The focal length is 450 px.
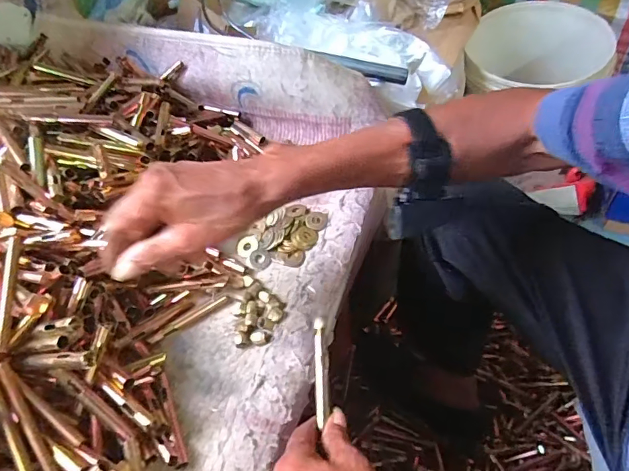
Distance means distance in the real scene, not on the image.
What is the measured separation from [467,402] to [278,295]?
573 millimetres

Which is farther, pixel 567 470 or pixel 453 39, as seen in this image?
pixel 453 39

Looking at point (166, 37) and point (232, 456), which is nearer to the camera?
point (232, 456)

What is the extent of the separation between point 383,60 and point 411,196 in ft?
1.401

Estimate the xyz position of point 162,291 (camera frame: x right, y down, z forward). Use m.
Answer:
(-0.157, 0.056, 0.479)

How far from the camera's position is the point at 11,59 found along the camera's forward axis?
0.673m

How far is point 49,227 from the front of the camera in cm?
43.5

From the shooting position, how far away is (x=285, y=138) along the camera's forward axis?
0.630m

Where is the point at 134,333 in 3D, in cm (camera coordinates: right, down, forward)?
(-16.7, 9.0, 43.4)

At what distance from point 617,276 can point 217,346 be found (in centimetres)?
43.5

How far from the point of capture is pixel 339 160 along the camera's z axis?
34.5 centimetres

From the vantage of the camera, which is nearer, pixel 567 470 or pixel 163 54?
pixel 163 54

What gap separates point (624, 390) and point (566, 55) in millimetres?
977

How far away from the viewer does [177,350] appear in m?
0.458

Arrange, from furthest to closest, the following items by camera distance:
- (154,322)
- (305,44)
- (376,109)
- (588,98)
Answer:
(305,44), (376,109), (154,322), (588,98)

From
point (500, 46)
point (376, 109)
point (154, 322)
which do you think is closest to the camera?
point (154, 322)

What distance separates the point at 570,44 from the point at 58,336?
1265 millimetres

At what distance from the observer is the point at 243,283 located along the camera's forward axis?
489 mm

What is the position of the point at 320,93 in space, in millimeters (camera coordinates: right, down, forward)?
(8, -188, 574)

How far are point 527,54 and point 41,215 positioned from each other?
1.162 m

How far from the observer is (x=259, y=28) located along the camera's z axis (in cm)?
73.3

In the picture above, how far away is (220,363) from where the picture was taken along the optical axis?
1.451ft

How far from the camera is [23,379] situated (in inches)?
14.84
